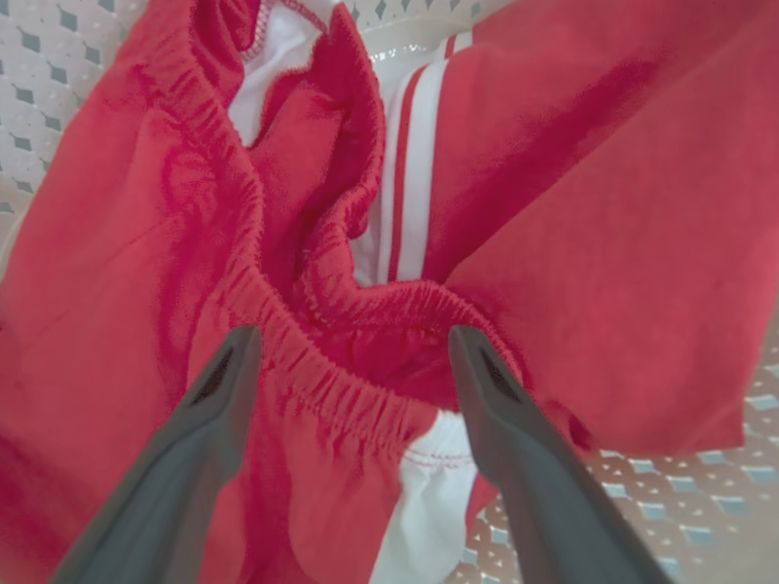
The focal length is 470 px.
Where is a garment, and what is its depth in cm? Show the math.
Location: (568, 218)
Edge pixels: (3, 280), (775, 294)
Size in the image = √((775 - 3)² + (294 - 280)²) = 772 px
True size ≈ 20.9 cm
Distance = focal length × true size / size in the image = 470 × 20.9 / 772 = 12.7 cm
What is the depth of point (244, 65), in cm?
16.5
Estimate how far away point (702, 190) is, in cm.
10.1
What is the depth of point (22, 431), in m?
0.13
